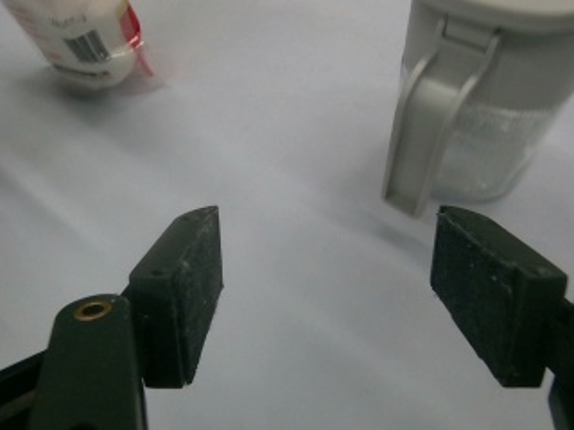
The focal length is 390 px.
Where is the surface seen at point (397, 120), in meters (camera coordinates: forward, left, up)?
(0.153, -0.044, 0.037)

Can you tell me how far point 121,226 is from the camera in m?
0.236

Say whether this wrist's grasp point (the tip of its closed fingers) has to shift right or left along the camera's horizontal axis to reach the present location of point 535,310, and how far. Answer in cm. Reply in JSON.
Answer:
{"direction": "right", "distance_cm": 3.3}

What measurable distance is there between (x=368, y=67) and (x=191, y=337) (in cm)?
25.5

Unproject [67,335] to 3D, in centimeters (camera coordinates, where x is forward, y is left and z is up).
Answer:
(6.1, 3.4, -1.9)

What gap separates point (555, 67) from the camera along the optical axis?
0.132 m

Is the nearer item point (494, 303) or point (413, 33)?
point (494, 303)

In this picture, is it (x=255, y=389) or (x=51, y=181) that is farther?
(x=51, y=181)

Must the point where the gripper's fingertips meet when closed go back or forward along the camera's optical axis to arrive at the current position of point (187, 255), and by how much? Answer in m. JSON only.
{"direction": "back", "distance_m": 0.035}

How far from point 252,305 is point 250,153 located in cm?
10.1

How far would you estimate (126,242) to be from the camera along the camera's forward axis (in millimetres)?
229

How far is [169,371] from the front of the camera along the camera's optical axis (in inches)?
2.79

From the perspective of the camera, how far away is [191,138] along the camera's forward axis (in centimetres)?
26.6

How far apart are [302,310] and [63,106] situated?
25.0cm

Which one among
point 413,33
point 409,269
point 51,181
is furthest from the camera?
point 51,181

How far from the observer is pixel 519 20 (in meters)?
0.117

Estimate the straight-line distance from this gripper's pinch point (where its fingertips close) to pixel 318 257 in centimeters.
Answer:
9.5

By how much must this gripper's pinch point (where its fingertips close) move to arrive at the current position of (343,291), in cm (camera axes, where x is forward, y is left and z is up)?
(8.2, -1.6, -3.2)

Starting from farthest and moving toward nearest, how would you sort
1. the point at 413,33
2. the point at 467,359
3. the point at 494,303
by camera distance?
the point at 467,359 > the point at 413,33 > the point at 494,303

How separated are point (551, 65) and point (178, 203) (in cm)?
19.5

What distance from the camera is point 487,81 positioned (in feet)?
0.467

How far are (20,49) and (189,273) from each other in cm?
39.4

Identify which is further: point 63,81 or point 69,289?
point 63,81

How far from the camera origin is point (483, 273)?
0.080m

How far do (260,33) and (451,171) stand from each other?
8.08 inches

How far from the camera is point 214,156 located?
255 millimetres

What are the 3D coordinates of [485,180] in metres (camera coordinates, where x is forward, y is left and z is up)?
(0.196, -0.101, 0.018)
